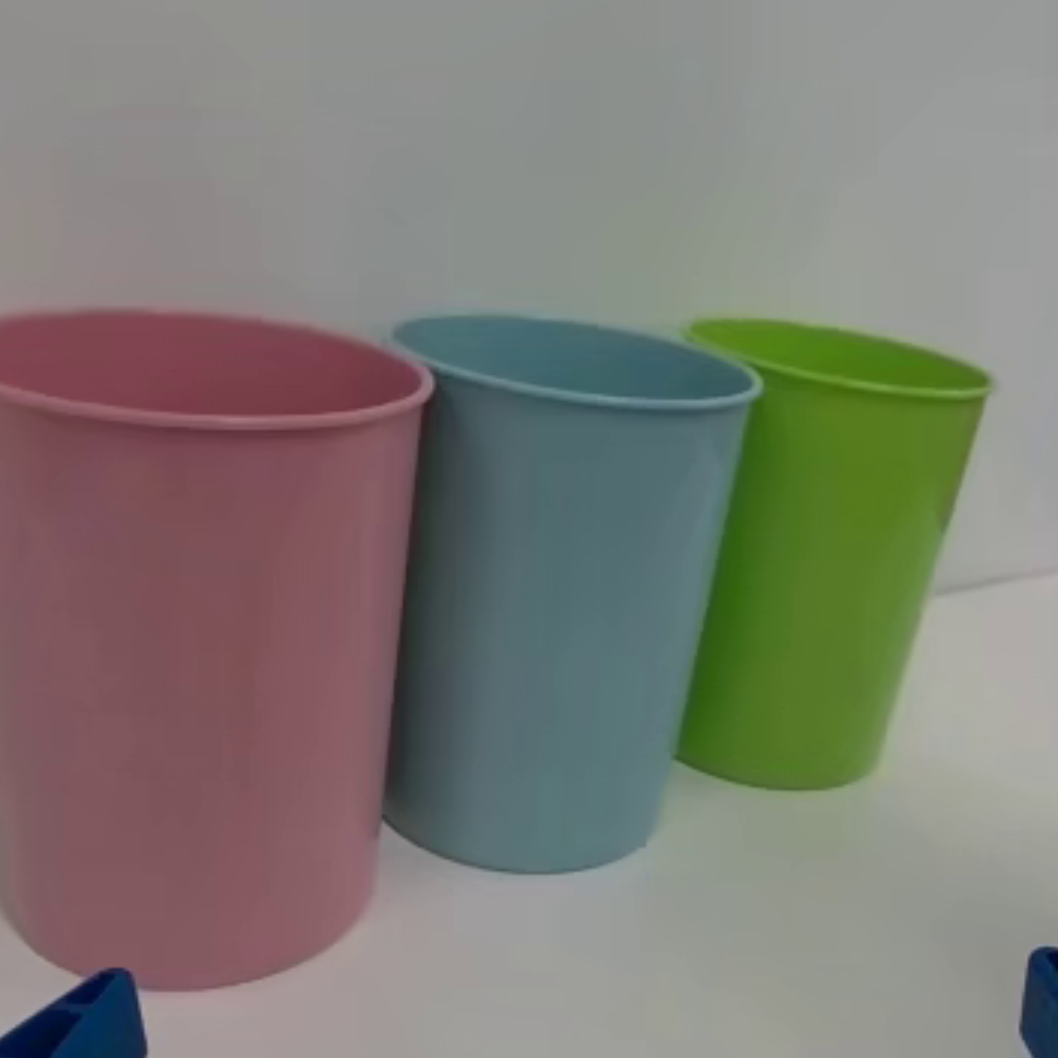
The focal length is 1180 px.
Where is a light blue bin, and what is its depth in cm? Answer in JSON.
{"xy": [563, 581], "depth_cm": 47.6}
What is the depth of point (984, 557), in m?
0.95
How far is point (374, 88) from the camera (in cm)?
50.0
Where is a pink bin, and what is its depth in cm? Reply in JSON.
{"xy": [178, 629], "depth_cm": 37.8}
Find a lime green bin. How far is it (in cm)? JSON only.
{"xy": [825, 551], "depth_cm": 58.0}
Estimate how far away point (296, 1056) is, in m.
0.42
